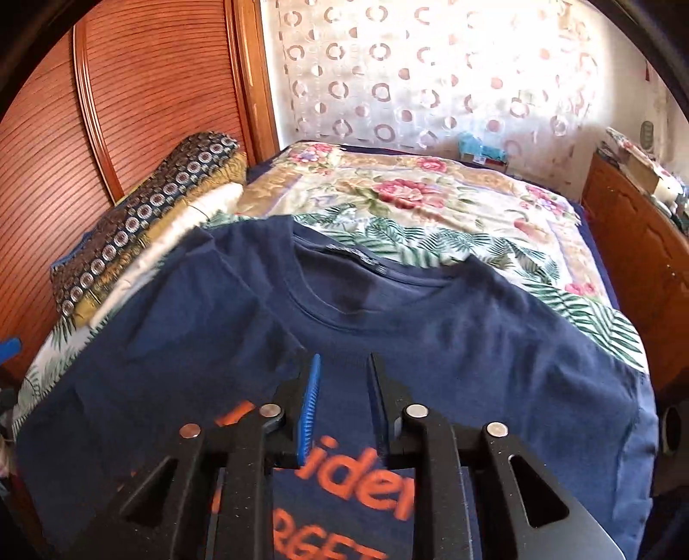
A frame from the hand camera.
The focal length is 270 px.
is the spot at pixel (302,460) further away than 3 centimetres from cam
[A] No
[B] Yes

[B] Yes

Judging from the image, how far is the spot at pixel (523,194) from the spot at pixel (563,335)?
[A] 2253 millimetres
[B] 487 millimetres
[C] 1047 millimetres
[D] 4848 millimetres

[C] 1047 millimetres

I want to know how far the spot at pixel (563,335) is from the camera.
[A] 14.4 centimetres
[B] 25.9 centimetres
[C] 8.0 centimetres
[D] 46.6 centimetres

[A] 14.4 centimetres

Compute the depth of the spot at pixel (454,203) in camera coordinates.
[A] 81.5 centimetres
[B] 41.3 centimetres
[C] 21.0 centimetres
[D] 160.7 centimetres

[A] 81.5 centimetres

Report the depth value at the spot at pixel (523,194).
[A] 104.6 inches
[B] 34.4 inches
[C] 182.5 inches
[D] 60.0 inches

[B] 34.4 inches

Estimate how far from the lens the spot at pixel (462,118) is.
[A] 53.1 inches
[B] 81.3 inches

[A] 53.1 inches

